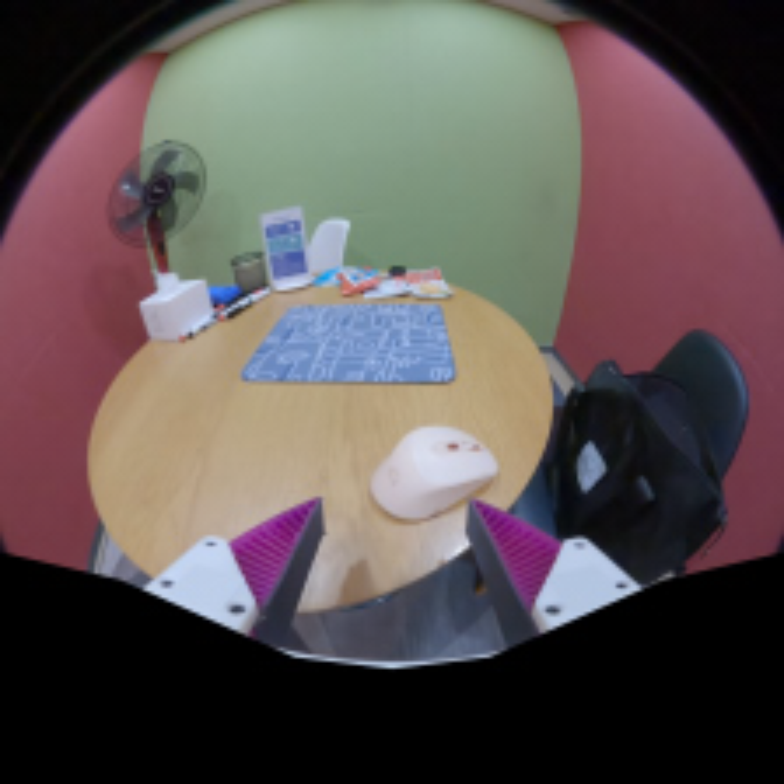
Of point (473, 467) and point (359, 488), point (359, 488) is lower.
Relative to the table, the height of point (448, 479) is 3.1 cm.
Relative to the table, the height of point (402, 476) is 3.1 cm.
